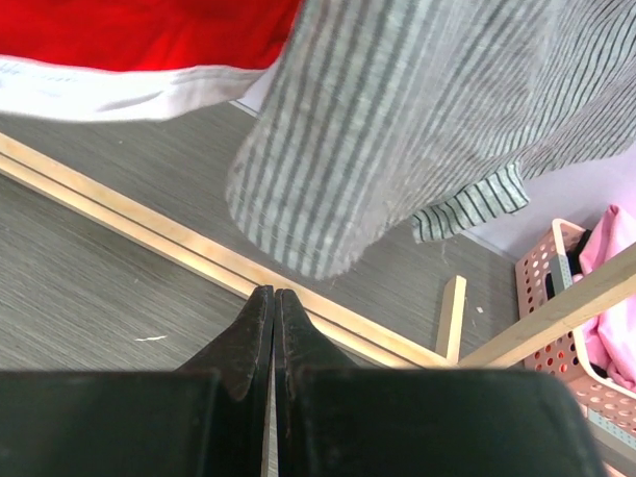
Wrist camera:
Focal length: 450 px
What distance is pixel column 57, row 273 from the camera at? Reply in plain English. The depth of pixel column 57, row 273 is 35.6 centimeters.
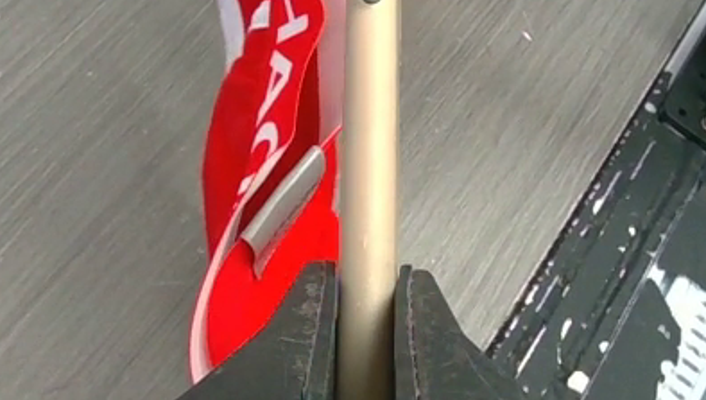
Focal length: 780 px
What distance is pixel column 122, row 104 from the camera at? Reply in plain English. The depth of pixel column 122, row 104 is 49.2 centimeters.
